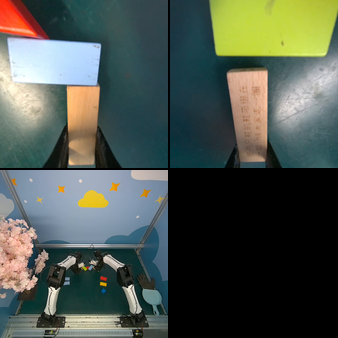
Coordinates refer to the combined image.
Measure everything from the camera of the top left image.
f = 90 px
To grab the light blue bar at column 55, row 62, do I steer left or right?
Left.
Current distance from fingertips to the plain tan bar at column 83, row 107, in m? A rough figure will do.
About 0.04 meters.
